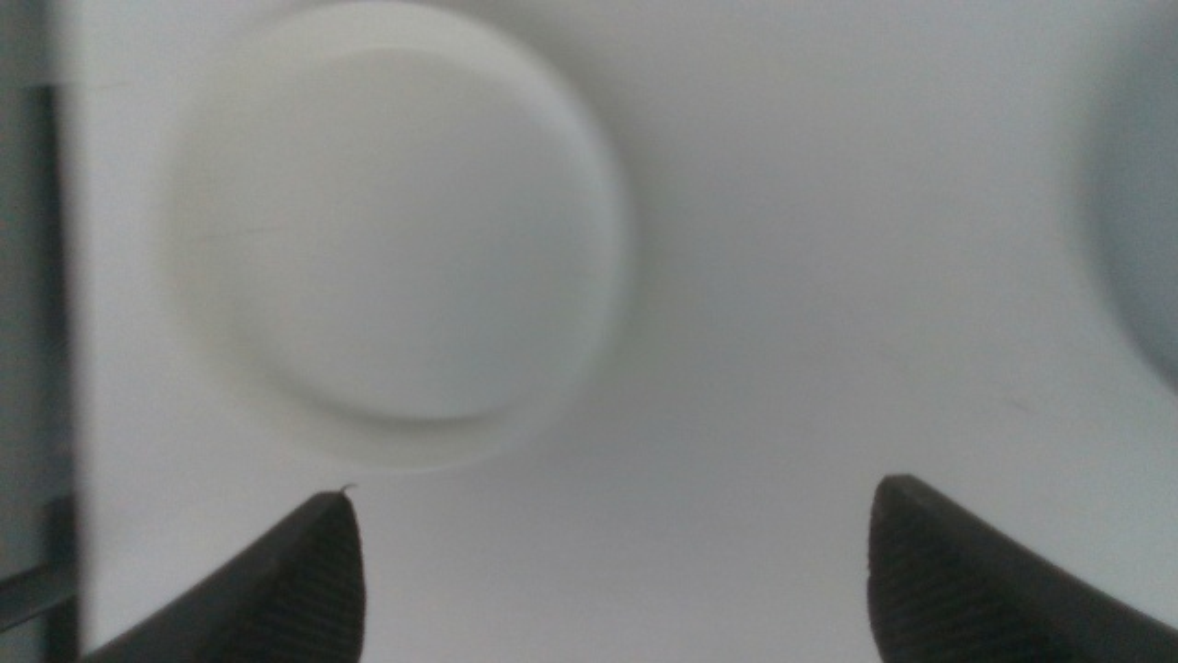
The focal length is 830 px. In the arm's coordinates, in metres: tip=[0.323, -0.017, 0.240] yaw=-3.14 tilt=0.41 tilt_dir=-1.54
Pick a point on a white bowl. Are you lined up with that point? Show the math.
White bowl: at (398, 232)
Where the gripper would land: (616, 420)
Gap right in the picture: about -0.086 m
Gap up in the picture: about 0.081 m
Picture right, in the arm's axes = (cos(yaw), sin(yaw)) = (cos(-3.14), sin(-3.14)) = (-1.000, -0.002)
Picture up, in the arm's axes = (-sin(yaw), cos(yaw)) = (0.002, -1.000)
Move = gap right * picture right + gap up * picture up = -0.086 * (-1.000, -0.002) + 0.081 * (0.002, -1.000) = (0.086, -0.081) m
Target = tip + move = (0.323, -0.017) + (0.086, -0.081) = (0.409, -0.098) m
Distance to move = sqrt(0.086^2 + (-0.081)^2) = 0.118 m
Lined up (within 0.02 m)? 0.118 >= 0.02, so no
